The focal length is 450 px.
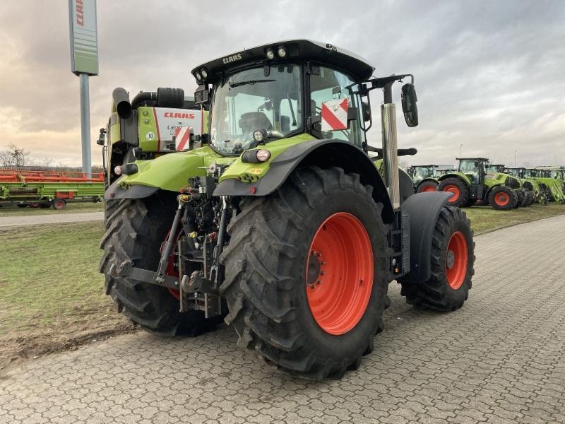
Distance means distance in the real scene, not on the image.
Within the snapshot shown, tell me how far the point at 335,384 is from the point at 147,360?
146 cm

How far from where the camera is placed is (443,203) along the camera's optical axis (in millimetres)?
4711

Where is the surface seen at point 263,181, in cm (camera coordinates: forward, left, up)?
(278, 12, 19)

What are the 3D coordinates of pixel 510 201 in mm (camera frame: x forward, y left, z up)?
(20656, -10540, 505)

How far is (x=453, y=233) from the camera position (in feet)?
15.8

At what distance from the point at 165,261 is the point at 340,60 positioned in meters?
2.23

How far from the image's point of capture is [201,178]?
3.40 meters

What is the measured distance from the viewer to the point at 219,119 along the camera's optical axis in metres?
4.01

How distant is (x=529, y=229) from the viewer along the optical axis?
13344mm

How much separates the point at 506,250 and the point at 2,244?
10378 mm

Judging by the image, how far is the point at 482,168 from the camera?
72.4 ft

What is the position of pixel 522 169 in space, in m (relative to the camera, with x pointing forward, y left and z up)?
(29.02, -15.54, 2.77)

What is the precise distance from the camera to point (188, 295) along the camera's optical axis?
3.41 metres

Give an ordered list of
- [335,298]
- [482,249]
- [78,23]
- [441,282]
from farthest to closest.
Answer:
[78,23] → [482,249] → [441,282] → [335,298]

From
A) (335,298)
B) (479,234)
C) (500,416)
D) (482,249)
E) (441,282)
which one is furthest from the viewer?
(479,234)

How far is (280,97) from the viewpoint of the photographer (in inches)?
143

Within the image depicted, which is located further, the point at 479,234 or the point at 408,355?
the point at 479,234

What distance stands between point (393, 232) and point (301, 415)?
2.12 m

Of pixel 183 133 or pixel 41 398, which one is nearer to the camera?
pixel 41 398

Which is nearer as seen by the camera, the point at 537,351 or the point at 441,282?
the point at 537,351

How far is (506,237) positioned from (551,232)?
2415 millimetres

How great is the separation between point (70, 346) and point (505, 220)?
16.0 metres

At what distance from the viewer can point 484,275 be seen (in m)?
6.57
